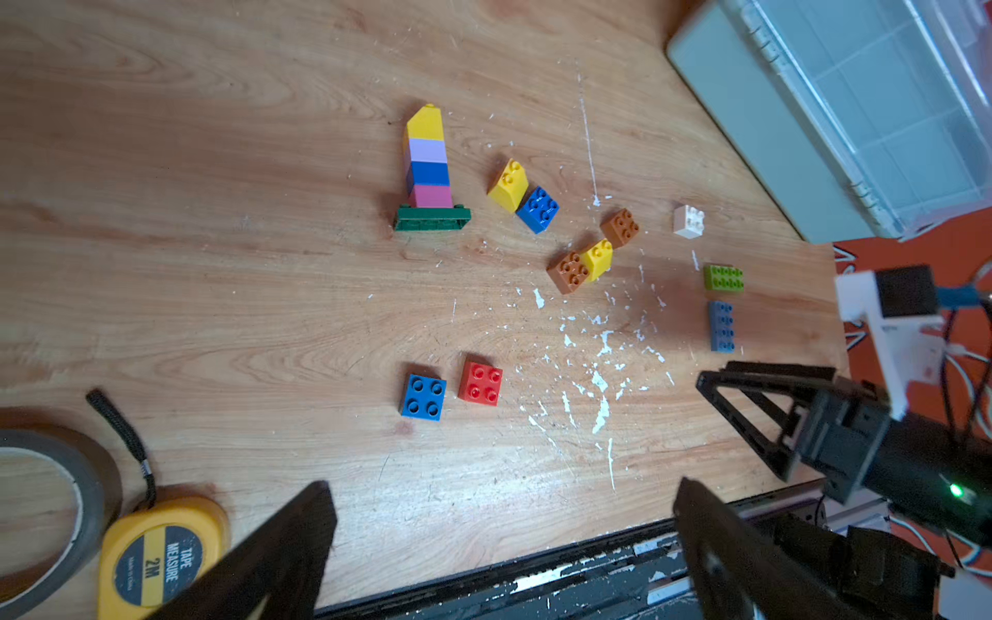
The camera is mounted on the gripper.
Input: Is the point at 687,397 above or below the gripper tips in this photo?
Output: In the photo, the point at 687,397 is above the gripper tips.
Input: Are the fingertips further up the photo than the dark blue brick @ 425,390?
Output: No.
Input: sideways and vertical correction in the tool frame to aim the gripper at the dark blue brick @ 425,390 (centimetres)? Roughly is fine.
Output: It's 6 cm left and 10 cm down.
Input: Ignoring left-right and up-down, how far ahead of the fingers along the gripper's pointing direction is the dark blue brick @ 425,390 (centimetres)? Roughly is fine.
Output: Estimated 16 cm.
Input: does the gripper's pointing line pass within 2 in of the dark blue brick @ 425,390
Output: no
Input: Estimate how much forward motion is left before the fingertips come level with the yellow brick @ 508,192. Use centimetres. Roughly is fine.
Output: I'd say 28 cm.
